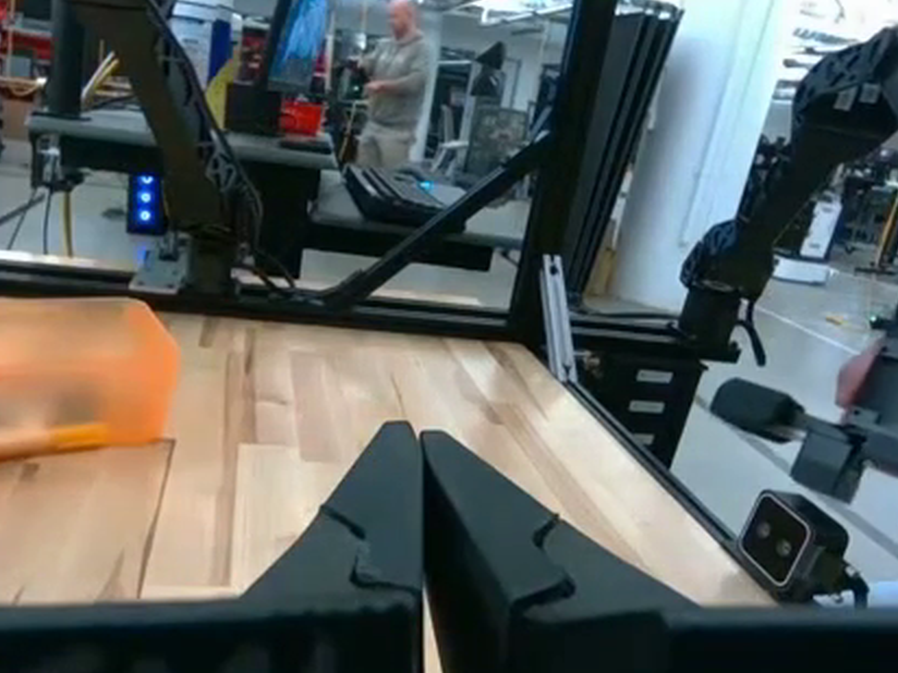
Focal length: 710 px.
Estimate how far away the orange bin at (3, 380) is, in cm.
44.5
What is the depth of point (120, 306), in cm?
47.3
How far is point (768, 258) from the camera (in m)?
0.76
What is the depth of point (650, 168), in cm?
360.5
